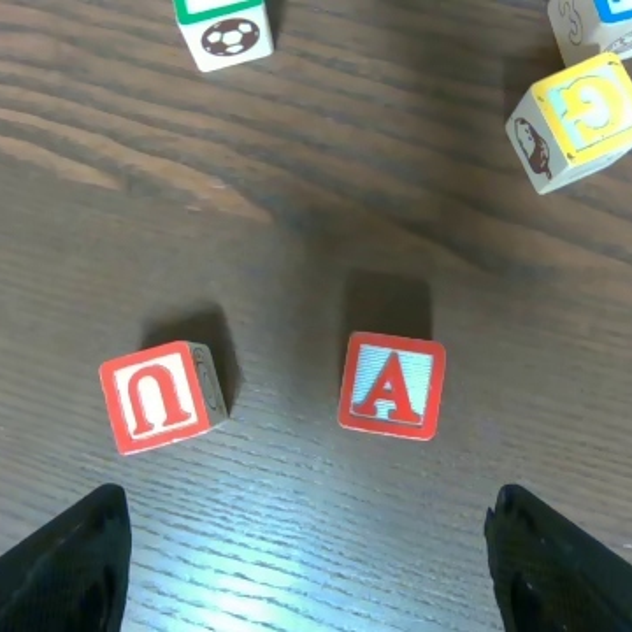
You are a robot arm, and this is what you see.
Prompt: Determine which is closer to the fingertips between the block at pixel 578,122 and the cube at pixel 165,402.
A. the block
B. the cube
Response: B.

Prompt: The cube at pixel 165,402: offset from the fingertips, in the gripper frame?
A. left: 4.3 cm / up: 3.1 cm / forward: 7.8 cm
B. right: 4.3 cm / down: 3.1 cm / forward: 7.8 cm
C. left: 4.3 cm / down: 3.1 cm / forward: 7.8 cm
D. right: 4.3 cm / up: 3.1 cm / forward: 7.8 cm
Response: C.

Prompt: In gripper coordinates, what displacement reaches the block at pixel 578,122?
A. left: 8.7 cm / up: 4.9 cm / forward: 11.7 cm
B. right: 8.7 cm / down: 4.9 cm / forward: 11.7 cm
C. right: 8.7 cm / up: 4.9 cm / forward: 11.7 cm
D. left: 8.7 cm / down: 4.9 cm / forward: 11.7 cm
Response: C.

